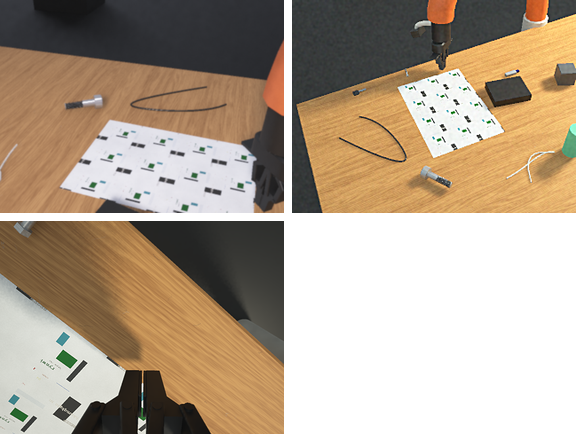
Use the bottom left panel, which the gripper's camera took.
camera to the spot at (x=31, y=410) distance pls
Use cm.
Approximately 15.5 cm
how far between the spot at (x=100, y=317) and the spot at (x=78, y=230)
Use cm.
Approximately 5.3 cm
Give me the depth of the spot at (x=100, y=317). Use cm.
Approximately 12.4 cm
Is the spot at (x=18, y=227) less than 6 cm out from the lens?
No
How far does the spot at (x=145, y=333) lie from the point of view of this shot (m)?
Approximately 0.126 m
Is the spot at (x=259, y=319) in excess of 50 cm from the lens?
Yes
